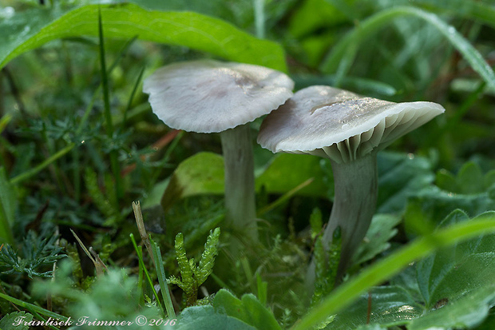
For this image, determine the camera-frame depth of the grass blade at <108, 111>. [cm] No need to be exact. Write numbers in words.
Fourteen centimetres
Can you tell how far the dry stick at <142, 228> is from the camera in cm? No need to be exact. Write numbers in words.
Twelve centimetres
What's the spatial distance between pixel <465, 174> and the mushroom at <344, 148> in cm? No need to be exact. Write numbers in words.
Five centimetres
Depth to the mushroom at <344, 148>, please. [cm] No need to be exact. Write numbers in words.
Twelve centimetres
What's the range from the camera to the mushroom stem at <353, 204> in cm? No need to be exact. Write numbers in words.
Thirteen centimetres
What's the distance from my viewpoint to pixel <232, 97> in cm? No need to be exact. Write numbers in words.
Thirteen centimetres
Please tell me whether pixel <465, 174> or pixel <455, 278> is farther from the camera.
Pixel <465, 174>
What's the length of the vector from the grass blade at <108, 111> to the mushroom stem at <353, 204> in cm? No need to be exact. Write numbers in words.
Six centimetres
